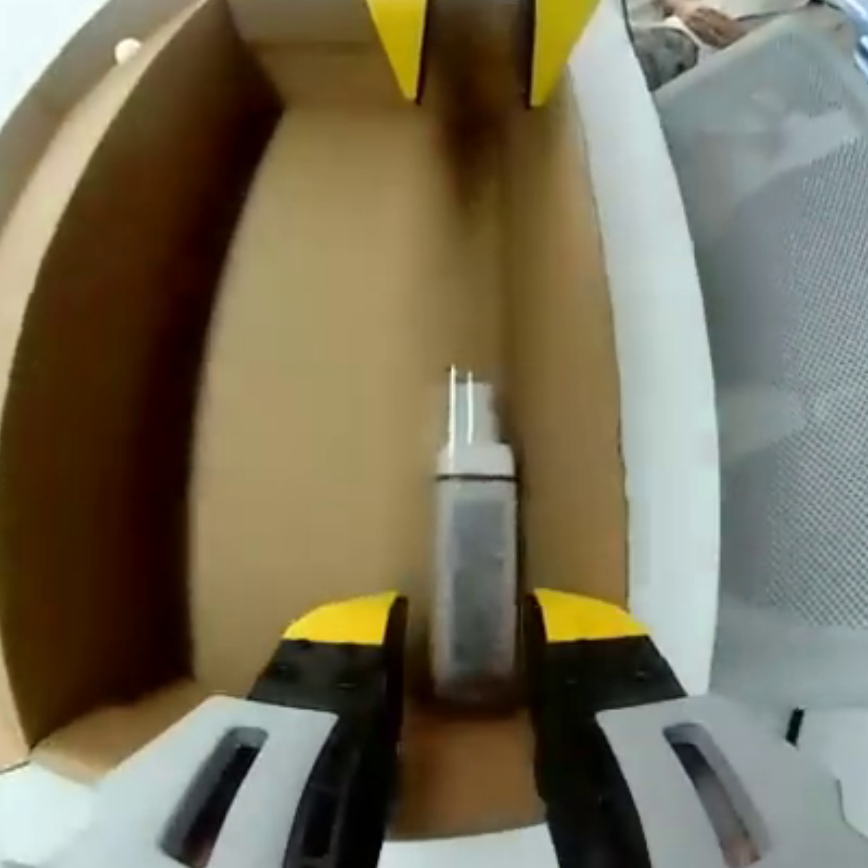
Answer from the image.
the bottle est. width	26 millimetres
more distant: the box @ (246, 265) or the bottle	The box
